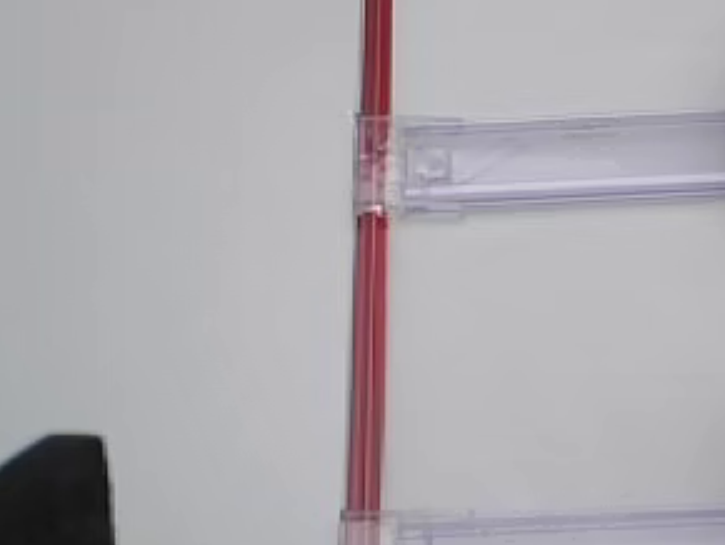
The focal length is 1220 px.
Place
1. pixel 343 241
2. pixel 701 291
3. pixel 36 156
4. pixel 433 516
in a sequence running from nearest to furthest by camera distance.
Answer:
pixel 433 516
pixel 701 291
pixel 343 241
pixel 36 156

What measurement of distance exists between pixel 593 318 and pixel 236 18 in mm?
181

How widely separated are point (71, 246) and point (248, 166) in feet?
0.21

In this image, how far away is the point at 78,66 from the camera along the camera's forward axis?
45.5 cm

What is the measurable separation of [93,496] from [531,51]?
0.34m

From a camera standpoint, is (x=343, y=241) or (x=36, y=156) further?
(x=36, y=156)

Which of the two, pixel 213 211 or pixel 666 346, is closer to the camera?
pixel 666 346

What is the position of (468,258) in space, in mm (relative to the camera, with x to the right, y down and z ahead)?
(34, -4, 392)

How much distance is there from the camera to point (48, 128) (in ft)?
1.45

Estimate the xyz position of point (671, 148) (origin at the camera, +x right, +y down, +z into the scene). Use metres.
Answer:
(0.104, -0.042, 0.405)

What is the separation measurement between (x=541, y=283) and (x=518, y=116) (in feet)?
0.22

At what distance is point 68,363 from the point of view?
15.30 inches

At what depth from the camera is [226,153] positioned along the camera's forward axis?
0.42 metres

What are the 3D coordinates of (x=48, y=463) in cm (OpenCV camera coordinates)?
(-2.7, 1.7, 11.1)

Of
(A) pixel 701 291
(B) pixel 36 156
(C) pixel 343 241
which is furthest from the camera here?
(B) pixel 36 156

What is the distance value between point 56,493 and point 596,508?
256mm

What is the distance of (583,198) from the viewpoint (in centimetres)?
39.8

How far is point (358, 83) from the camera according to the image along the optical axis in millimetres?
435

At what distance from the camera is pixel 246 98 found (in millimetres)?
437

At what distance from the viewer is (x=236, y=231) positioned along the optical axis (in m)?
0.41

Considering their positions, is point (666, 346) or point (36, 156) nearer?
point (666, 346)

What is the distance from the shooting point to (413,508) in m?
0.35

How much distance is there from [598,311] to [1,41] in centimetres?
24.4
